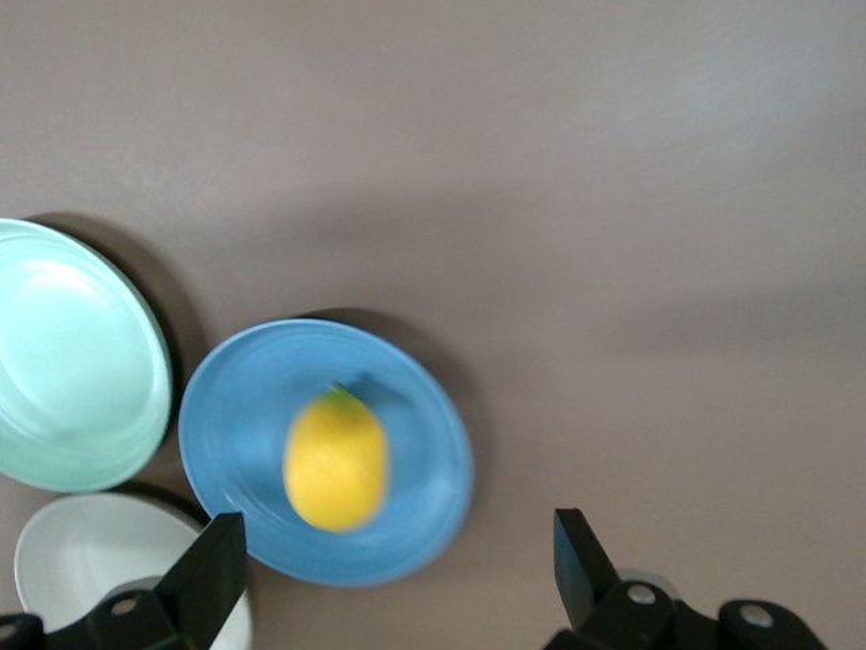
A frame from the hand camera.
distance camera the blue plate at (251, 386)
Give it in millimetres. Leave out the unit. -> 360
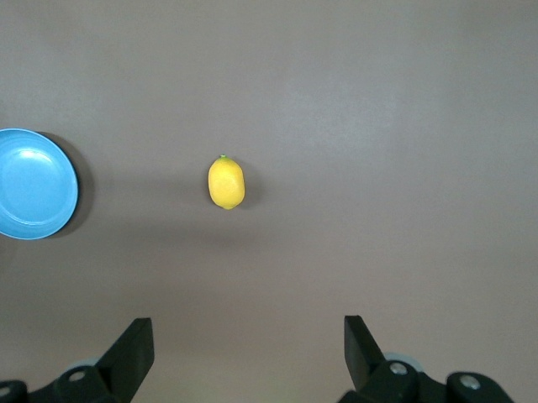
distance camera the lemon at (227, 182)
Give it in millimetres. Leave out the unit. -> 539
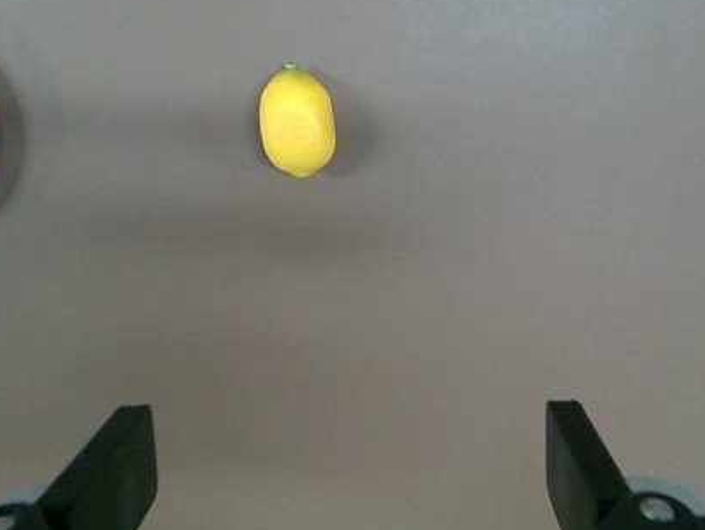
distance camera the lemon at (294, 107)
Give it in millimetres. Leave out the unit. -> 529
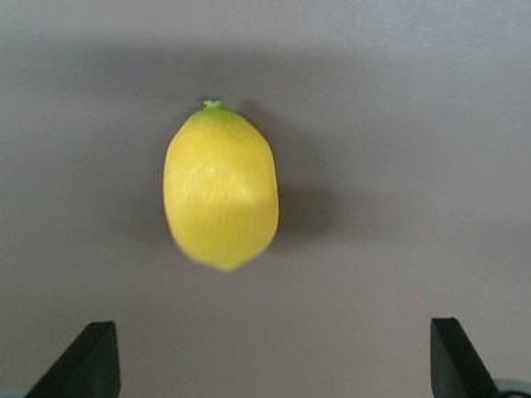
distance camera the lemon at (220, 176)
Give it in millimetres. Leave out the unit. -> 269
